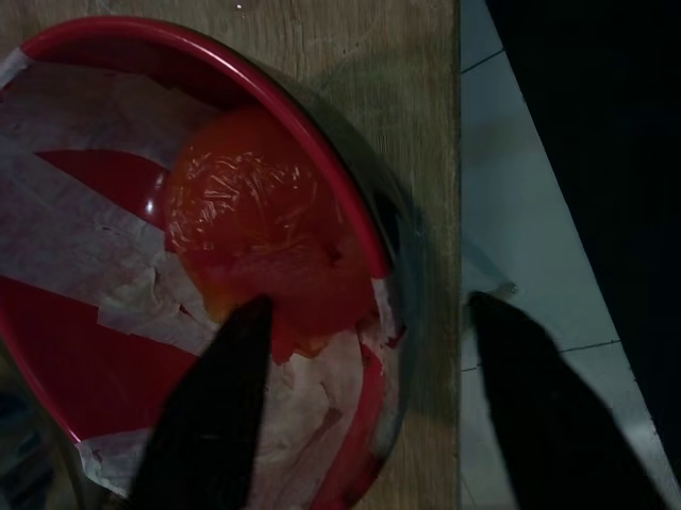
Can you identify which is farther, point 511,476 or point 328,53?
point 328,53

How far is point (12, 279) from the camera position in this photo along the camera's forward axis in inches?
4.92

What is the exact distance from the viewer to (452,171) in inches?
5.17

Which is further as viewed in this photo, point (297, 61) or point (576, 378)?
point (297, 61)

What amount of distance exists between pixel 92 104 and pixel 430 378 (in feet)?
0.444

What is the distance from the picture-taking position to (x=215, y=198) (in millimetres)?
112

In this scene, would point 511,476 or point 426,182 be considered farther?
point 426,182

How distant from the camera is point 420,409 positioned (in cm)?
15.9

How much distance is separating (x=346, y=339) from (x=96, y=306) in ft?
0.288

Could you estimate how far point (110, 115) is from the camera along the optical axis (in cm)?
11.5

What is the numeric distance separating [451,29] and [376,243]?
79mm

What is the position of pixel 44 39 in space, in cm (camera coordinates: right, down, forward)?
(-5.8, -4.2, 8.3)

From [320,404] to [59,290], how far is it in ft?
0.301

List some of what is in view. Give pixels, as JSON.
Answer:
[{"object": "film-covered red bowl", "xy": [214, 267]}]

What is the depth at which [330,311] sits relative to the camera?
0.115m

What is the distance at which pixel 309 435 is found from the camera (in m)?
0.135

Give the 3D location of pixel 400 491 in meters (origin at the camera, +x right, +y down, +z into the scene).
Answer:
(0.025, 0.098, 0.176)

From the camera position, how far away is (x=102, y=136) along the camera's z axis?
0.125 m
